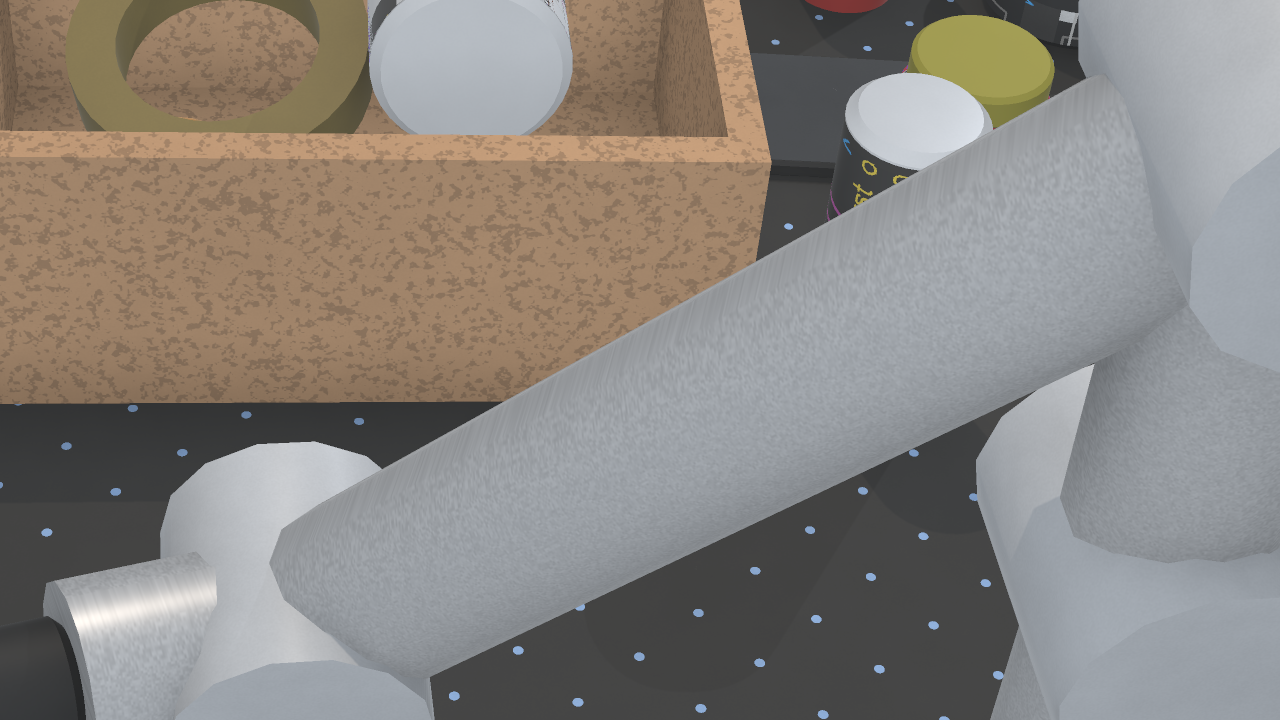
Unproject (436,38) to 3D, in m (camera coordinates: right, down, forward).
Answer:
(-0.073, -0.115, 0.871)

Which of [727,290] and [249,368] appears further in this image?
[249,368]

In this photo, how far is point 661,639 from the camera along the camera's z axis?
855mm

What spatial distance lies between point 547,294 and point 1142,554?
0.33 metres

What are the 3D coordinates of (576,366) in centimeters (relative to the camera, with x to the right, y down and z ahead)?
(-1.7, 0.2, 65.9)

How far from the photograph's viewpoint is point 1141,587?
2.011 ft

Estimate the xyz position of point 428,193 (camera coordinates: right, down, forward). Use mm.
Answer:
(-74, -58, 854)

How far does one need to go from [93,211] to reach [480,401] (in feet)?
0.55

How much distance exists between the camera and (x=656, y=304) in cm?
90.2

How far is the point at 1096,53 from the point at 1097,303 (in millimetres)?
59

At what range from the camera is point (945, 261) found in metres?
0.57

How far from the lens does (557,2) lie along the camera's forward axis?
0.89 m

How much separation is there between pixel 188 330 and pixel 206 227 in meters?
0.05

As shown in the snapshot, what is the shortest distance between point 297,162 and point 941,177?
12.57 inches

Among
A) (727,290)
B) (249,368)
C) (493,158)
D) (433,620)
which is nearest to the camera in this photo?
(727,290)

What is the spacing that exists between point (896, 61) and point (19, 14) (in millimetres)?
382

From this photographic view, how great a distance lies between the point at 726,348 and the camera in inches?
24.16

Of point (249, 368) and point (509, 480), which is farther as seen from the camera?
point (249, 368)

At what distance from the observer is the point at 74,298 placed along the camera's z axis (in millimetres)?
874

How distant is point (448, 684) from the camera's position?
0.83 meters

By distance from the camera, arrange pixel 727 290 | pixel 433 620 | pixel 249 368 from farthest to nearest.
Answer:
pixel 249 368, pixel 433 620, pixel 727 290

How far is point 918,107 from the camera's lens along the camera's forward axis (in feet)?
2.84

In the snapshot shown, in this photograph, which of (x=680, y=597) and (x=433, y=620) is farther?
(x=680, y=597)
